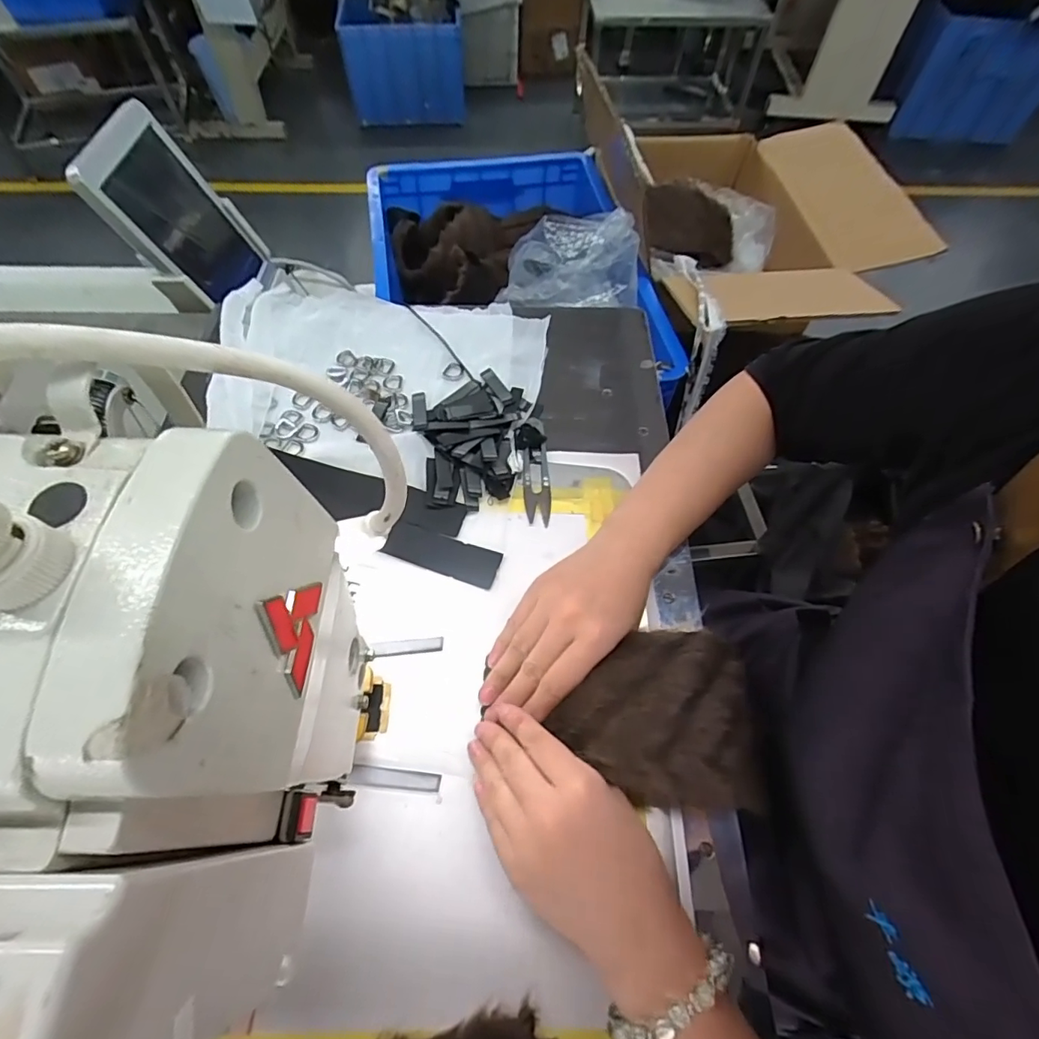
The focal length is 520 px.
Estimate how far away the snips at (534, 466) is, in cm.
44.0
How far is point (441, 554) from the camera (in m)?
0.397
